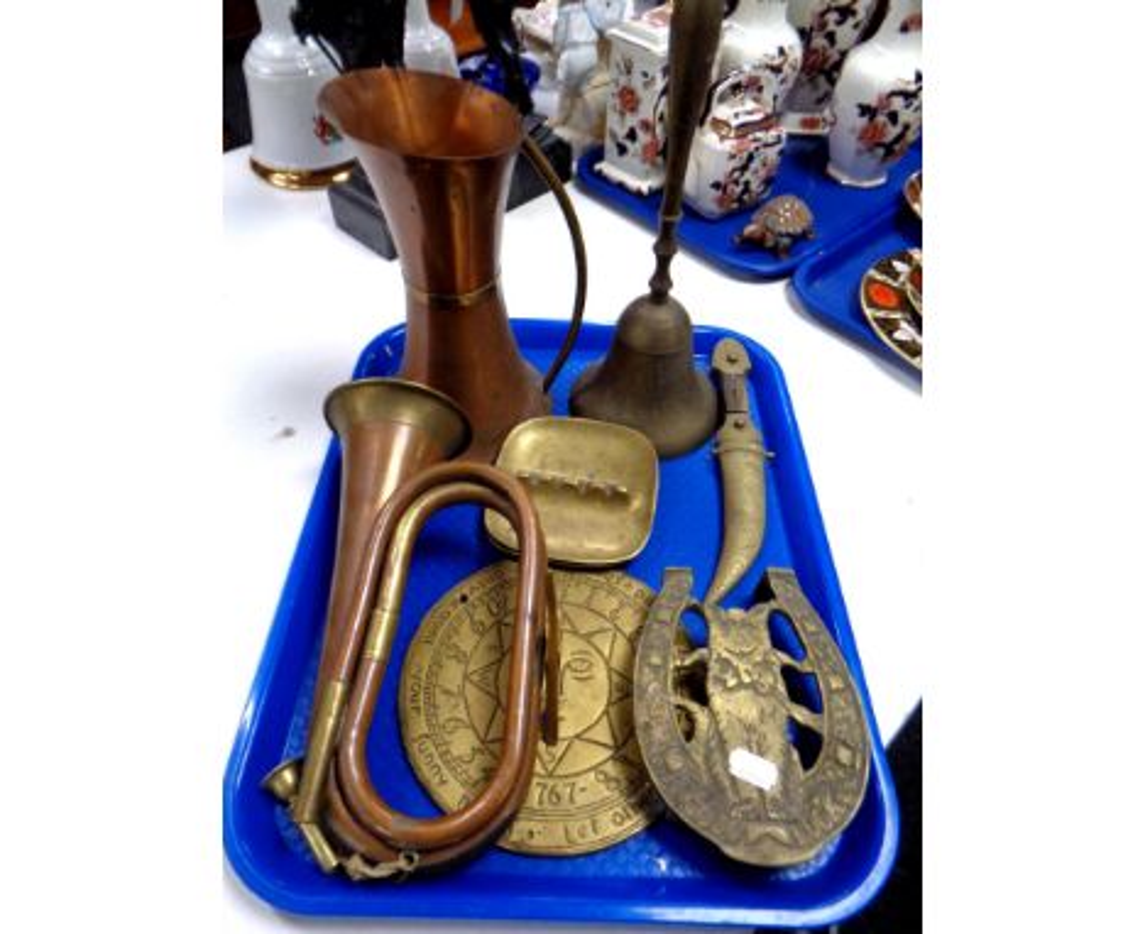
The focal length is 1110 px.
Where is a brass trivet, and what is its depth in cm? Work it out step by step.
Location: (590, 710)
Edge pixels: (463, 583), (612, 844)
Apparent span = √((612 − 463)² + (844 − 583)²) = 301 px
Physical span ≈ 19.5 cm
Depth = focal length × physical span ÷ apparent span = 1110 × 19.5 ÷ 301 = 71.9 cm
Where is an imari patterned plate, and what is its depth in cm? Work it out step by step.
Location: (896, 304)
Edge pixels: (891, 255), (908, 363)
Apparent span = √((908 − 891)² + (363 − 255)²) = 109 px
Physical span ≈ 10.2 cm
Depth = focal length × physical span ÷ apparent span = 1110 × 10.2 ÷ 109 = 103.9 cm
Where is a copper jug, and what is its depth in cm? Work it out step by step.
Location: (451, 235)
Edge pixels: (402, 69), (495, 451)
Apparent span = √((495 − 402)² + (451 − 69)²) = 393 px
Physical span ≈ 26.9 cm
Depth = focal length × physical span ÷ apparent span = 1110 × 26.9 ÷ 393 = 76.0 cm
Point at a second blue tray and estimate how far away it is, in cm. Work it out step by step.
Location: (789, 182)
Edge pixels: (588, 191), (901, 199)
Apparent span = √((901 − 588)² + (199 − 191)²) = 313 px
Physical span ≈ 33.1 cm
Depth = focal length × physical span ÷ apparent span = 1110 × 33.1 ÷ 313 = 117.4 cm
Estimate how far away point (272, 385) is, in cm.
94.3
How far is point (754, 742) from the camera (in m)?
0.69
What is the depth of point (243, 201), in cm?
116.5
